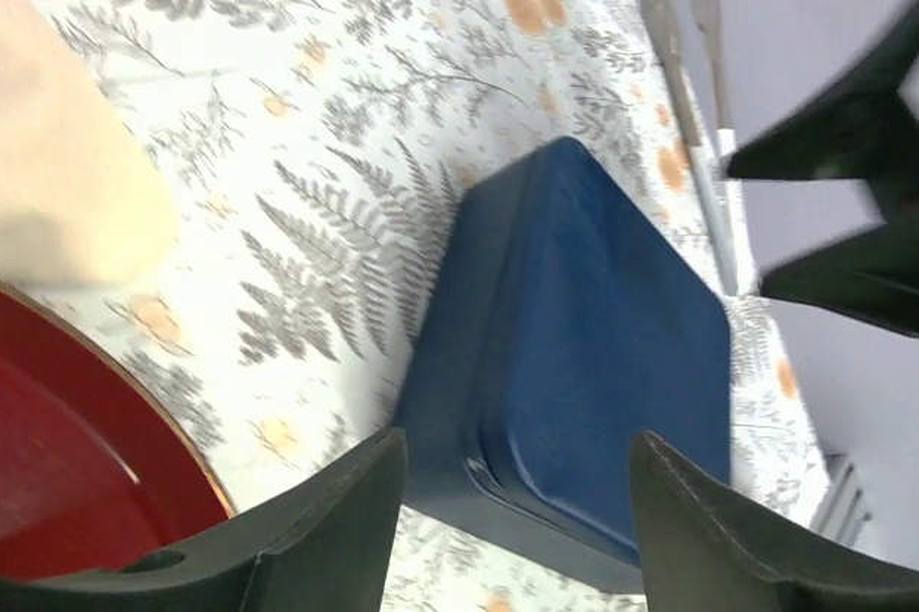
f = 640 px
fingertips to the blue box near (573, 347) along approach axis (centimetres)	10.2
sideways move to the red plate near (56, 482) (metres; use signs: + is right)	-0.133
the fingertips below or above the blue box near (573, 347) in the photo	below
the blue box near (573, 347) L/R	right
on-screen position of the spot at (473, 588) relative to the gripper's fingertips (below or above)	below
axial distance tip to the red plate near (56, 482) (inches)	0.3
